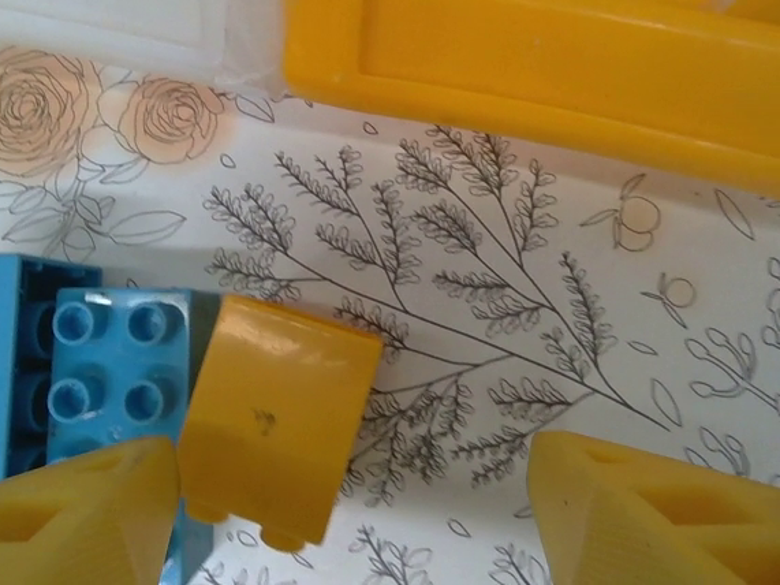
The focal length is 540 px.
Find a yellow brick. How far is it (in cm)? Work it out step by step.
Pixel: (277, 421)
Endpoints: (241, 517), (306, 313)
Size in pixels = √((306 - 241)² + (517 - 313)²) = 214 px
Physical size ≈ 3.9 cm
Depth = focal length · physical size / size in pixels = 540 · 3.9 / 214 = 9.8 cm
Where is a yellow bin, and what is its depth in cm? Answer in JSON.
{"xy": [521, 52], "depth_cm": 9.4}
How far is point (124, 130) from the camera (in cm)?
14.2
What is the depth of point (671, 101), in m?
0.093
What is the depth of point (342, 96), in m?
0.106
